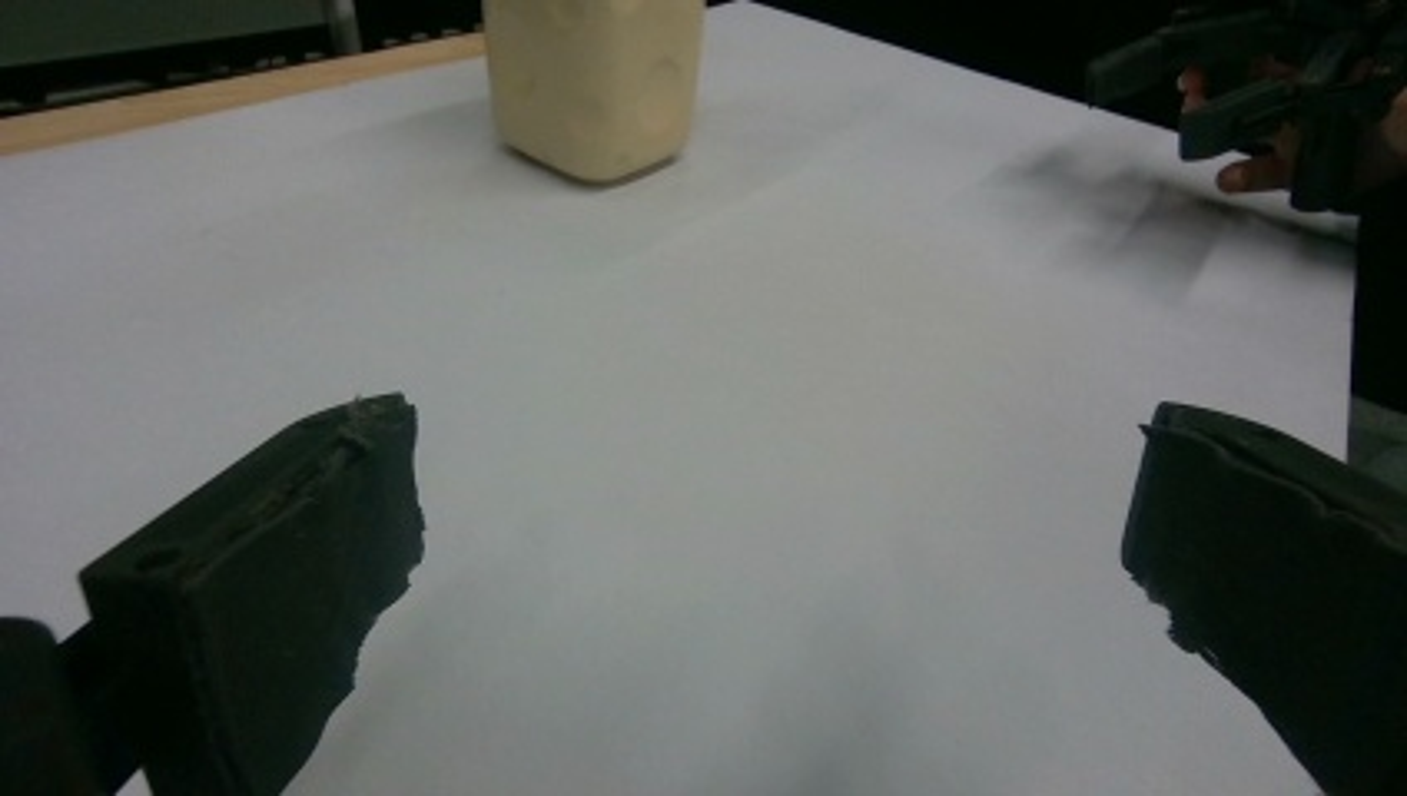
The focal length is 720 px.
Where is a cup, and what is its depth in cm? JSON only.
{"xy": [595, 84], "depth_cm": 31.1}
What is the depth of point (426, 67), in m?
0.445
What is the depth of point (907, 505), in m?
0.219
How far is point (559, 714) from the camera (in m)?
0.159
